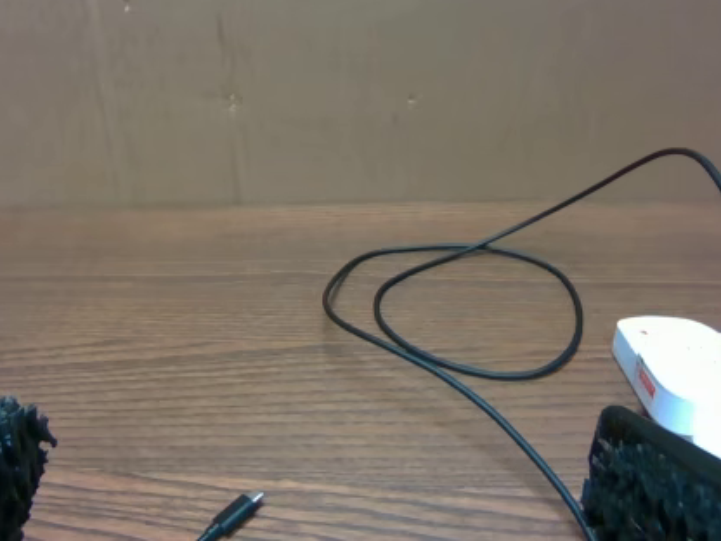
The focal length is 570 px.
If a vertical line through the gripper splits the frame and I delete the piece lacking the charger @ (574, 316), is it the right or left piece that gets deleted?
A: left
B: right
A
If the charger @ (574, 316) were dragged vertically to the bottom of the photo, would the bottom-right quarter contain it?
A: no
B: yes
B
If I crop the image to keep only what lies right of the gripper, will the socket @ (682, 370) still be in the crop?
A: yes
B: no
A
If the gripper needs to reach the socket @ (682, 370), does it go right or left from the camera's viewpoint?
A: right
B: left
A
